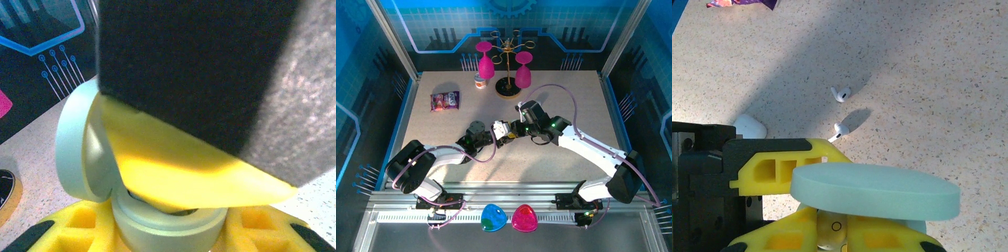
Viewed through the wrist-mounted camera, the mint lid at [873, 191] is displaced vertically from the gripper's boresight by 1.2 in up.
Right now, the white case at [750, 126] is 10.9 in from the gripper tips.
Relative to the gripper, the mint lid at [873, 191] is on the right.
To aim the arm at the white earbud at [834, 232], jog it 0.1 in right and 0.2 in down.
Measured from the camera, the mint lid at [873, 191] is 2.4 in away.
